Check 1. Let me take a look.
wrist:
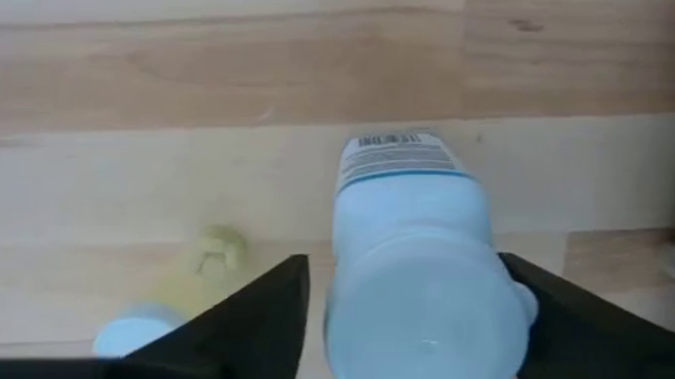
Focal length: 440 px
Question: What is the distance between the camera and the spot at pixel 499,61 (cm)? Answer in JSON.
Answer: {"value_cm": 14.2}

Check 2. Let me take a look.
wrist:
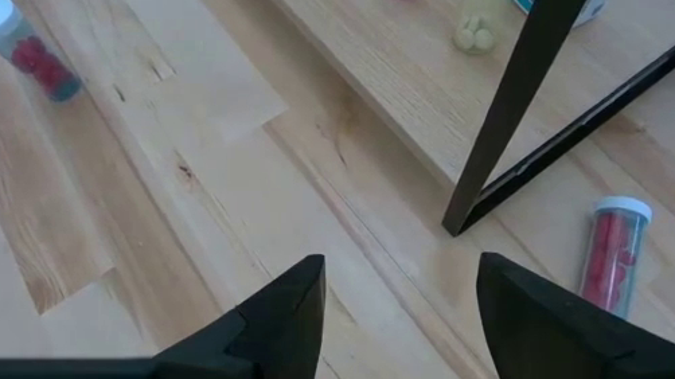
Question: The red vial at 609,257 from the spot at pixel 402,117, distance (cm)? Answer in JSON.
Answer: {"value_cm": 12.6}

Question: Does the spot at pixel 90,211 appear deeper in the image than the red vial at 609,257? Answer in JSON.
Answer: {"value": true}

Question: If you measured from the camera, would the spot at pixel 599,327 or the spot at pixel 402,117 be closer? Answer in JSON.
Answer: {"value": "spot at pixel 599,327"}

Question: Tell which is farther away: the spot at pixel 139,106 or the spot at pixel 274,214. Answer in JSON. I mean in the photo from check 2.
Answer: {"value": "spot at pixel 139,106"}

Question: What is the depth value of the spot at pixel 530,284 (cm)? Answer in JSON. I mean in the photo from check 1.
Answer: {"value_cm": 8.3}

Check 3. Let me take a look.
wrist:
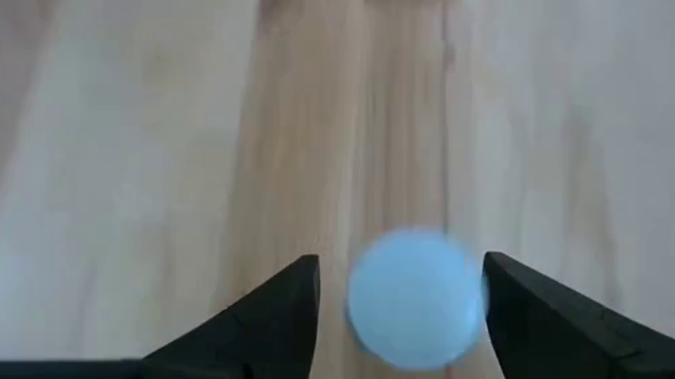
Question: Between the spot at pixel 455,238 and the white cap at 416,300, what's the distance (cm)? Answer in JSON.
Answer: {"value_cm": 6.9}

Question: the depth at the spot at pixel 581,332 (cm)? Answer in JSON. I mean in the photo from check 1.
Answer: {"value_cm": 6.6}

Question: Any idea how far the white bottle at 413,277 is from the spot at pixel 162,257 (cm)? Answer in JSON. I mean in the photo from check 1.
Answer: {"value_cm": 13.0}

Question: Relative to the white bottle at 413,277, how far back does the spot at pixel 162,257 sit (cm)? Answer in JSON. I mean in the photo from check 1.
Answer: {"value_cm": 10.1}

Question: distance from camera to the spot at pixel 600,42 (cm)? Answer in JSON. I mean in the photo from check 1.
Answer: {"value_cm": 13.8}

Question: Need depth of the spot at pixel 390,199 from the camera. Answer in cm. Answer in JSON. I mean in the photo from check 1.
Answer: {"value_cm": 8.8}

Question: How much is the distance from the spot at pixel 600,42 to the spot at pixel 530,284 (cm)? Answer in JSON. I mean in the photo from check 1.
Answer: {"value_cm": 9.9}

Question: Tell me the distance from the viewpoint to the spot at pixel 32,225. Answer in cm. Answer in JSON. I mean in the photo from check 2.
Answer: {"value_cm": 25.6}

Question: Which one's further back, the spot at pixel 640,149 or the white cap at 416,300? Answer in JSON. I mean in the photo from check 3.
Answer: {"value": "spot at pixel 640,149"}

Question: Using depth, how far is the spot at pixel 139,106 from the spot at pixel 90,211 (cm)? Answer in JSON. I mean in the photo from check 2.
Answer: {"value_cm": 7.4}

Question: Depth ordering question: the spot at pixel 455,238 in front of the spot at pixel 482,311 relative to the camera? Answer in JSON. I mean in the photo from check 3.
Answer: {"value": false}

